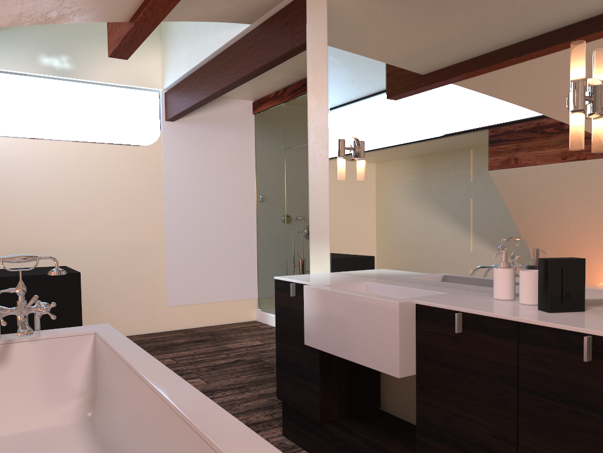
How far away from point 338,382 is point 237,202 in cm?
370

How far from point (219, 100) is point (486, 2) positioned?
4132 mm

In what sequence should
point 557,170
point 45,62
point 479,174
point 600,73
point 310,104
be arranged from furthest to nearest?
point 45,62
point 310,104
point 479,174
point 557,170
point 600,73

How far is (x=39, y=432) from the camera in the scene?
213 centimetres

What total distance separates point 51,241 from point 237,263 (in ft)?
6.31

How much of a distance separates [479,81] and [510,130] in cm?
25

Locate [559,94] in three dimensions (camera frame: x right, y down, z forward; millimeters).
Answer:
(866, -511, 1750)

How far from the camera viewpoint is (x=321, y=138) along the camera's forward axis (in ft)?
9.77

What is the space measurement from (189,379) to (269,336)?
4.88 ft

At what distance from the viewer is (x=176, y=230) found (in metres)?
5.51

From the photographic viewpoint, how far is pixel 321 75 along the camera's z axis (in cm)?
296

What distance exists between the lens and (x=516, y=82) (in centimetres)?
189

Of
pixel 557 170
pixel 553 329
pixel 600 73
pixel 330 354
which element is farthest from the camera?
pixel 330 354

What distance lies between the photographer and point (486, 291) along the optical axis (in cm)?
202

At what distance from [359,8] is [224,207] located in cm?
342

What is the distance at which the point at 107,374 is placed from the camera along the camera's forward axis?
2122 millimetres

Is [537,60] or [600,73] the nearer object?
[600,73]

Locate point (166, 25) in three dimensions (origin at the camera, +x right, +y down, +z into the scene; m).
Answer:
(-1.37, -2.24, 5.29)

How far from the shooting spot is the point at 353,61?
270 cm

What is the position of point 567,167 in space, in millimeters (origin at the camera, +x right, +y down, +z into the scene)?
(882, -263, 1726)

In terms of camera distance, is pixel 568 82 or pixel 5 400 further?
pixel 5 400

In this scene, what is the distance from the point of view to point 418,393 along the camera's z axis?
186cm

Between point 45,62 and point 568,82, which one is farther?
point 45,62
